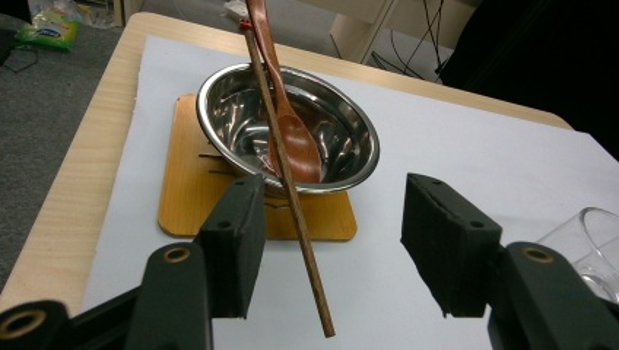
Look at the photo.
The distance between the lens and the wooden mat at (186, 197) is 8.4 in.
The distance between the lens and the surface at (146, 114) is 10.0 in.
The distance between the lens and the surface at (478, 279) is 2.9 in.
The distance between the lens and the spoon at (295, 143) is 9.7 in.
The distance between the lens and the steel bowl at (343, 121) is 10.6 in.
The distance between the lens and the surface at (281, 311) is 7.4 in.
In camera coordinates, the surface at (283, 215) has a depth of 9.0 in.
